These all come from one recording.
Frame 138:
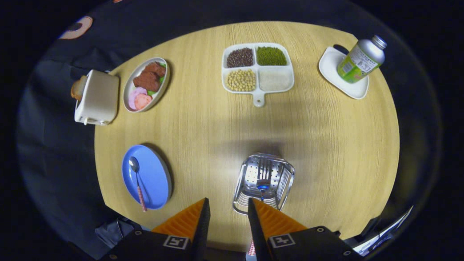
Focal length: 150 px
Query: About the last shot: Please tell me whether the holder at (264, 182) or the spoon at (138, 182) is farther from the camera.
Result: the spoon
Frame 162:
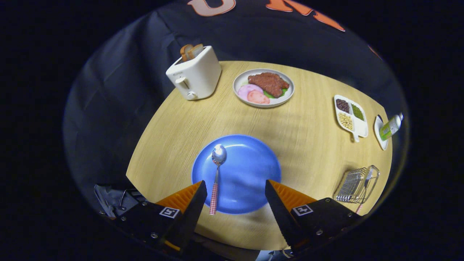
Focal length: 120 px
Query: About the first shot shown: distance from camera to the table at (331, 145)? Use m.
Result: about 0.255 m
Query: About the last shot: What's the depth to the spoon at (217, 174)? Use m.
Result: about 0.277 m
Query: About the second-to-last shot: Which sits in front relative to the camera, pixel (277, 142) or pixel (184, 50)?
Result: pixel (277, 142)
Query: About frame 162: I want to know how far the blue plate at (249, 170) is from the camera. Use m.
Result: about 0.268 m
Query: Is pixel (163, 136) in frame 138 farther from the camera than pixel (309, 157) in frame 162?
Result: yes
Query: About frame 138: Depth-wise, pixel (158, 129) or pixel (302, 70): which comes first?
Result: pixel (302, 70)
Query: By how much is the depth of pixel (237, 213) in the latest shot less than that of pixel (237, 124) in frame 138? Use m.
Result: 0.113 m
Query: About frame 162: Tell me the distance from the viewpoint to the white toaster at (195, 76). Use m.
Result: about 0.301 m
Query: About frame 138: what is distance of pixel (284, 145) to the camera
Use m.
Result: about 0.283 m
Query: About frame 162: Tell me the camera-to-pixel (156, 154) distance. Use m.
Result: about 0.358 m
